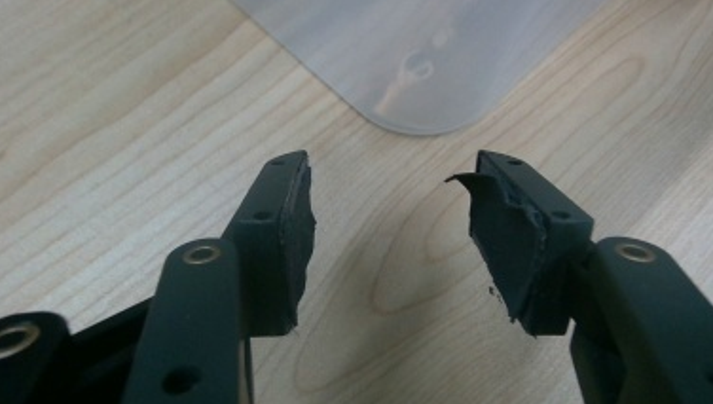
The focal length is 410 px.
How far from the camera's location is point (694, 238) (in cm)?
12.4

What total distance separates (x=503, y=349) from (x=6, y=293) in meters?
0.153

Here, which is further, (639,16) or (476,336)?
(639,16)

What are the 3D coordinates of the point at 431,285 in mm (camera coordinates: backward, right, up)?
(-123, 23, -25)

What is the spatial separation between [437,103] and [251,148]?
6.6 centimetres

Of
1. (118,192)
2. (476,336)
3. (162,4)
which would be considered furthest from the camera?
(162,4)

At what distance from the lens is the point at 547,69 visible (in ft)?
0.477

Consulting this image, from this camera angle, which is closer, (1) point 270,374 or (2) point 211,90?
(1) point 270,374

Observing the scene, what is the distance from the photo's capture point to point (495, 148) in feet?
0.448

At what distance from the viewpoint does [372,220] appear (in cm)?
13.1

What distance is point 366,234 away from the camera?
13.0cm

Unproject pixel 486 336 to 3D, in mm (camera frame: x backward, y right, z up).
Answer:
(-118, 37, -39)

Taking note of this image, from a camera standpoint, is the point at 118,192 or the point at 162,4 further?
the point at 162,4

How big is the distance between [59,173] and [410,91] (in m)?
0.126

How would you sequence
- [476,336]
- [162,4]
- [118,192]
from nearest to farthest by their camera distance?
[476,336] → [118,192] → [162,4]

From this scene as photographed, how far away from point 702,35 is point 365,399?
6.83 inches

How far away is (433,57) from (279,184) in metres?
0.088

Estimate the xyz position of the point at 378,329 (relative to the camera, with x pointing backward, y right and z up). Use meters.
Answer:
(-0.120, 0.006, -0.037)

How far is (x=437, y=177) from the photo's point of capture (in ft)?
0.441

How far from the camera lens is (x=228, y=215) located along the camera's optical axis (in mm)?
135

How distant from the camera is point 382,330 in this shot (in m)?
0.120

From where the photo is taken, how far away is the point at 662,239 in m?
0.124

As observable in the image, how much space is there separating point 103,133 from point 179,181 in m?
0.036
